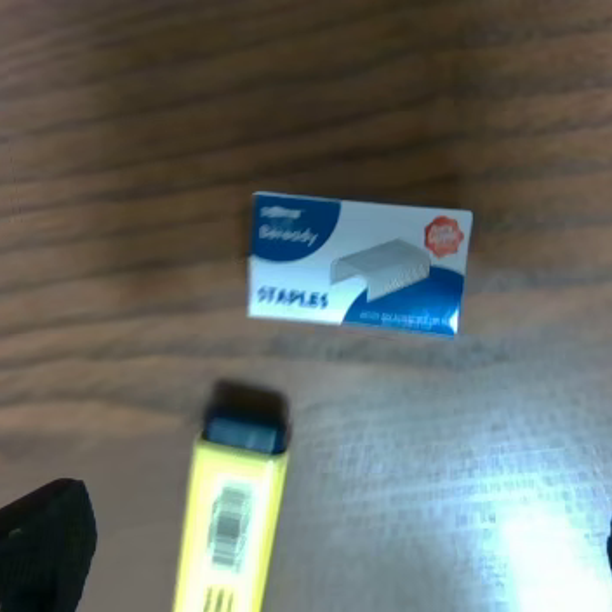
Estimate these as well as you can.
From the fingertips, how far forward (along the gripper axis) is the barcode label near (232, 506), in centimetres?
Something like 4.1 centimetres.

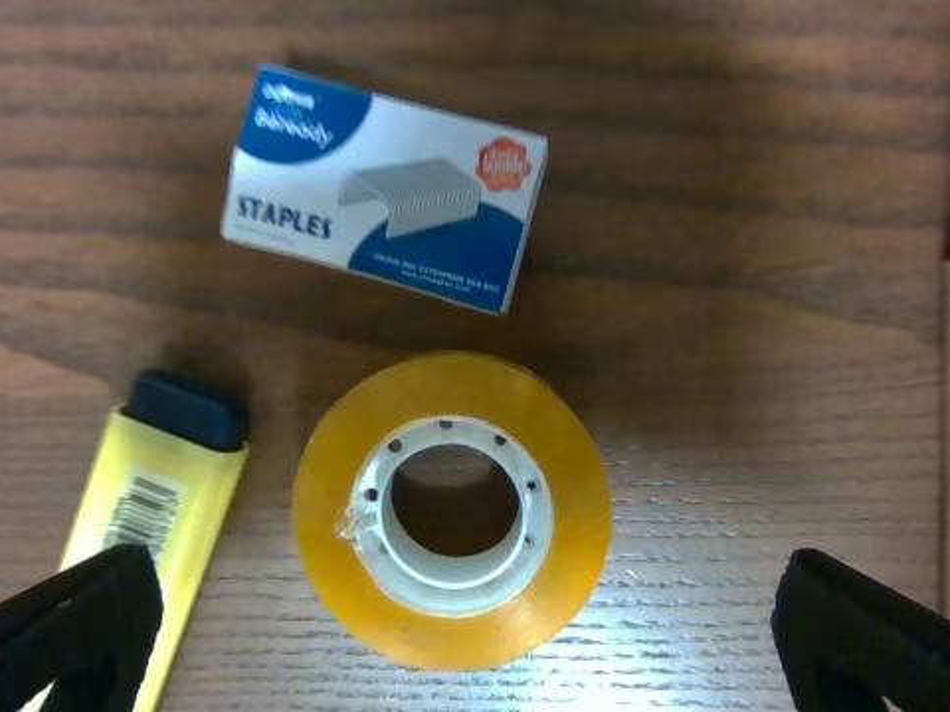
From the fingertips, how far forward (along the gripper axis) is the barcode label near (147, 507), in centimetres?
Something like 2.1 centimetres.

